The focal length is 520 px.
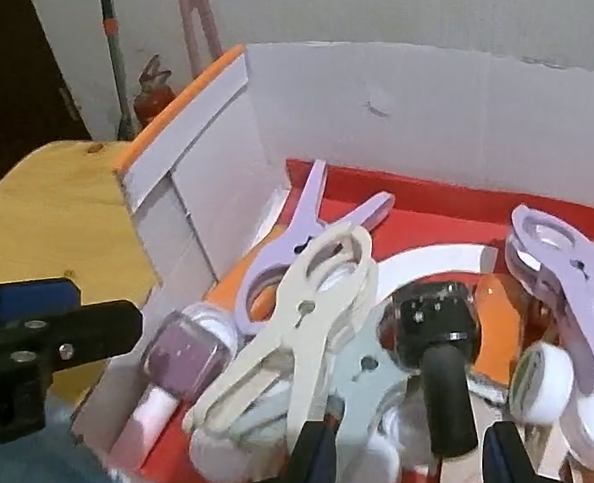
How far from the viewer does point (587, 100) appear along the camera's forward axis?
0.211 meters

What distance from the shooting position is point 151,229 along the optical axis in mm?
241

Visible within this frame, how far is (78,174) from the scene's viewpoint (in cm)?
44.9

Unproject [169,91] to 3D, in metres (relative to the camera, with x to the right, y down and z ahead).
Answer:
(-0.390, -0.446, 1.495)

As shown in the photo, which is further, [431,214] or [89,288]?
[89,288]

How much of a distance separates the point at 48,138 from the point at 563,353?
71.53 inches

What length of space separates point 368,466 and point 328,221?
0.156 m

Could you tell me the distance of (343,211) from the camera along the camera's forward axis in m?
0.314

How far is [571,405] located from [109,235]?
324 mm

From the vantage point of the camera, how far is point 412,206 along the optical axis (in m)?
0.301

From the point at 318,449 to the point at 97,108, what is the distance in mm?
1807

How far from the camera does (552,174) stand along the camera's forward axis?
246 mm

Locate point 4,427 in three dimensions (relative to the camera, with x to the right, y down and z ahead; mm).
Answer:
(-69, 39, 101)

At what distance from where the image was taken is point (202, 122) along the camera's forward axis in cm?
25.8

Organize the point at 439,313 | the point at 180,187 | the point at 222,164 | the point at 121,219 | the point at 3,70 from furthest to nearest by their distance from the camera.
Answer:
1. the point at 3,70
2. the point at 121,219
3. the point at 222,164
4. the point at 180,187
5. the point at 439,313

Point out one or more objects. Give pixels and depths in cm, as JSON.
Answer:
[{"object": "box", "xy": [495, 120], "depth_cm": 24.3}, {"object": "purple bottle", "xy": [185, 357], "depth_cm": 23.4}, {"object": "black bottle", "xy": [439, 330], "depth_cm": 19.1}]

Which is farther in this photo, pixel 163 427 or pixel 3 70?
pixel 3 70

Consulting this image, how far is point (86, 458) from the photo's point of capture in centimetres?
22.6
